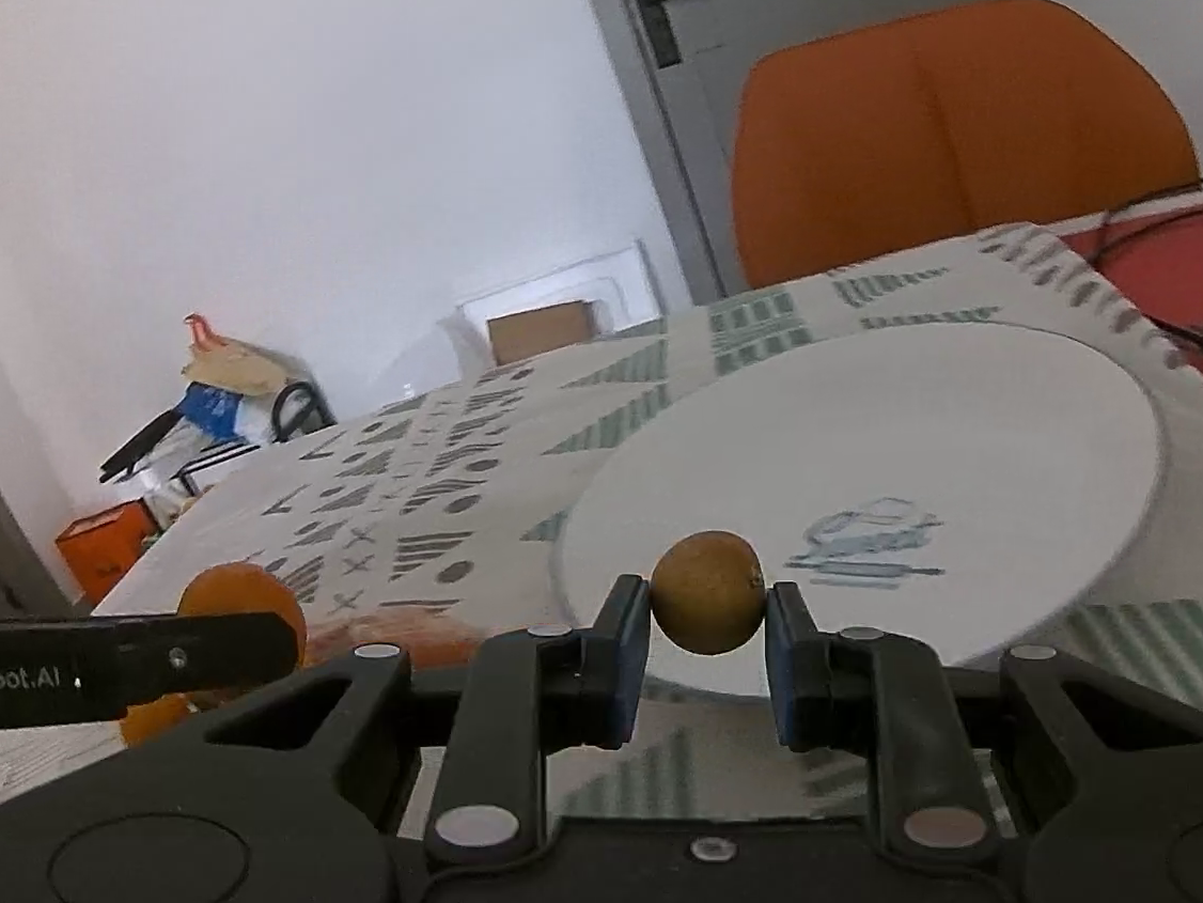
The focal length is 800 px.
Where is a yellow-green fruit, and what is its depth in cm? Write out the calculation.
Position in the image: (704, 589)
Edge pixels: (651, 593), (764, 593)
Size in pixels = 764 − 651 = 113 px
Real size ≈ 1.8 cm
Distance = focal length × real size ÷ size in pixels = 800 × 1.8 ÷ 113 = 12.7 cm
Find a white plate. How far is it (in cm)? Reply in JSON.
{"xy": [942, 488], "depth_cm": 28.3}
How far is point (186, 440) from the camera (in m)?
1.775
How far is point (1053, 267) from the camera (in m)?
0.414
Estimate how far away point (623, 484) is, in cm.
30.7
